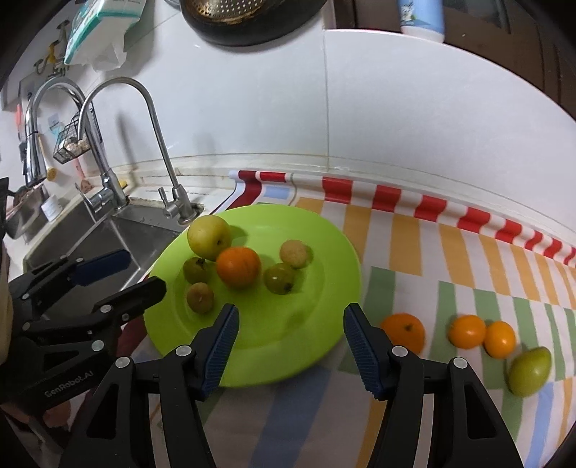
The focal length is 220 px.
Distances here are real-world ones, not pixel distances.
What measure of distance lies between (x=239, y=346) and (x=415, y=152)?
30.0 cm

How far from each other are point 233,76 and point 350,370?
1.255 ft

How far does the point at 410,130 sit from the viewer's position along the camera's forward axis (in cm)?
22.3

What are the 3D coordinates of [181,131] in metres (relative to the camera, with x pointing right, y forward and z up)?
(-0.208, 0.343, 0.221)

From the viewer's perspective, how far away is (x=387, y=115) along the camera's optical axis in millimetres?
222

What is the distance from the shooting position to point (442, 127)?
0.199 meters

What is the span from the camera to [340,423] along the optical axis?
11.8 cm

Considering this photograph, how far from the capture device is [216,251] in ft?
0.735

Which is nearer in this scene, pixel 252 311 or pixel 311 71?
pixel 252 311

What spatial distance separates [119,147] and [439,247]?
0.741 m

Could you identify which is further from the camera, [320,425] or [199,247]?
[199,247]

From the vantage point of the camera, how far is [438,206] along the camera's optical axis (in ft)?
0.806

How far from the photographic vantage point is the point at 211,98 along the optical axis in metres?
0.280

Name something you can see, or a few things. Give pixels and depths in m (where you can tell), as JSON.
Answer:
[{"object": "striped mat", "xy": [431, 252], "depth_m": 0.228}, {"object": "green pear-shaped fruit", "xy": [530, 370]}]

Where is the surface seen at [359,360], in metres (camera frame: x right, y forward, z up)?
(0.030, 0.086, -0.050)

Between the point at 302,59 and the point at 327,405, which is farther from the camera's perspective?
the point at 302,59

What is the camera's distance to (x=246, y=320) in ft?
0.605

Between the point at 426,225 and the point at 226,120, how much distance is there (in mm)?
340
